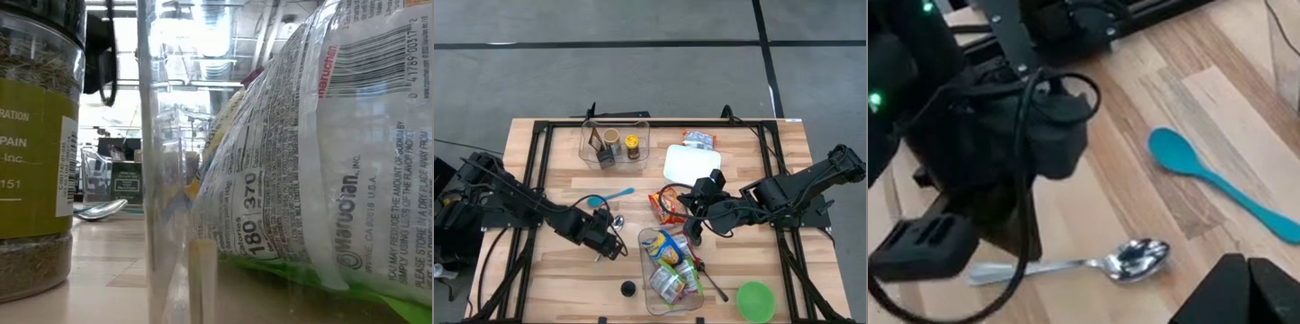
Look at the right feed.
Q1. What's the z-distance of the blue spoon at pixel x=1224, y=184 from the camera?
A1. 47.8 centimetres

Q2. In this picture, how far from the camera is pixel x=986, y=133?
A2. 33.4 centimetres

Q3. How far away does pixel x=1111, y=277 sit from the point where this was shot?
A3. 44.9 centimetres

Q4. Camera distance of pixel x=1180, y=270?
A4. 44.0 centimetres

